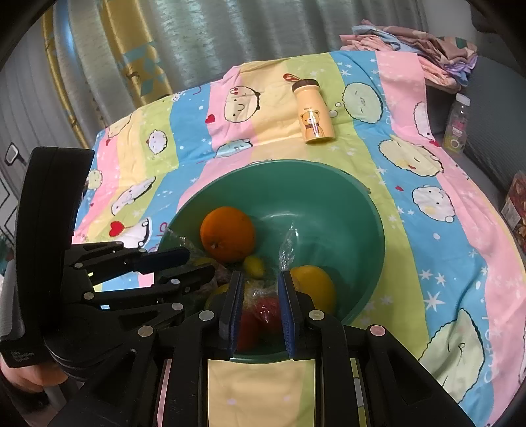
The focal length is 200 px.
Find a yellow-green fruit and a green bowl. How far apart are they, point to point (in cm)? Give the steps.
Yellow-green fruit: pixel (252, 264), depth ≈ 22.2 cm
Green bowl: pixel (333, 214), depth ≈ 21.8 cm
Offset across the image ≈ 10.6 cm
Depth offset = 22.2 - 21.8 = 0.4 cm
Distance = sqrt(offset across the image^2 + depth offset^2) = sqrt(10.6^2 + 0.4^2) = 10.6 cm
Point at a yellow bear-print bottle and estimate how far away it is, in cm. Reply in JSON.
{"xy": [313, 111], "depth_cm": 35.9}
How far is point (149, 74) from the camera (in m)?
0.678
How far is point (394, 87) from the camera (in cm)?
33.3
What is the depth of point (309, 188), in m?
0.226
